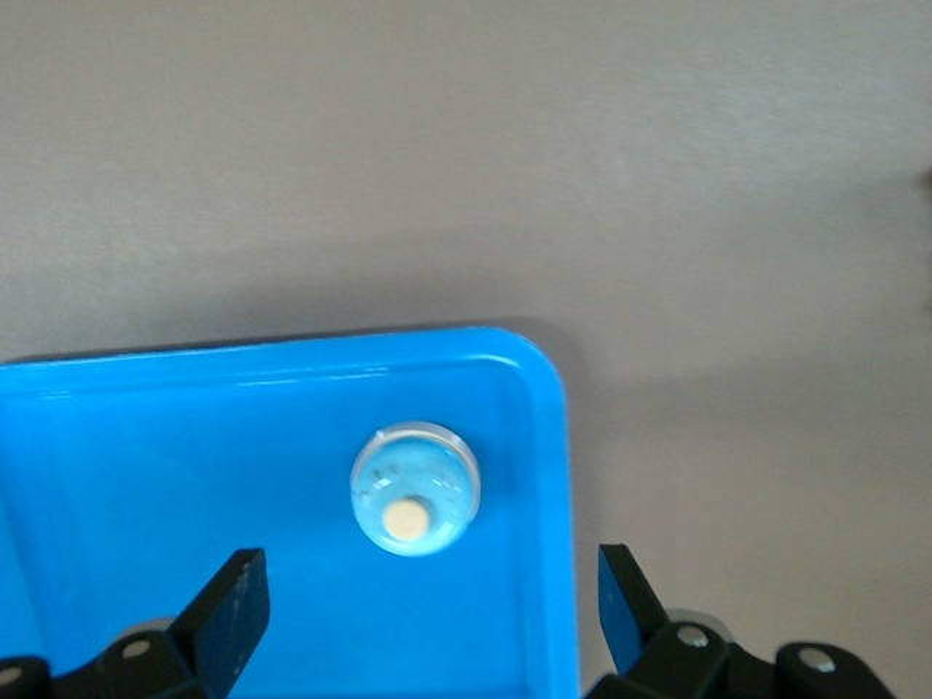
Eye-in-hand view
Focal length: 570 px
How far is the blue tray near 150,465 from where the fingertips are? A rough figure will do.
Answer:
8 inches
